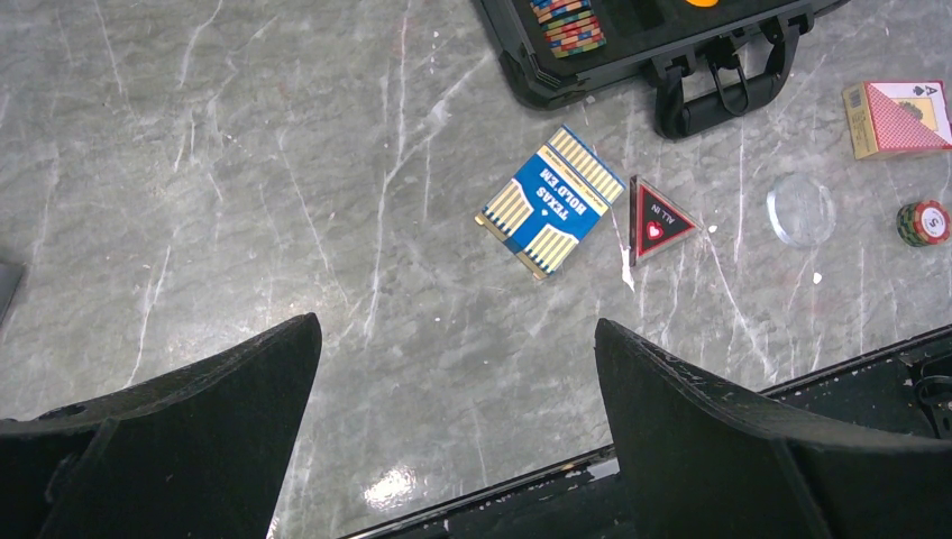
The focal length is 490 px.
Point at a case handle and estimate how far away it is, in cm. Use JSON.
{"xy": [683, 118], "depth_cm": 37.0}
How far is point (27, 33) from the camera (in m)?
0.30
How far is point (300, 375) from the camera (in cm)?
13.4
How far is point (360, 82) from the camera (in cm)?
34.0
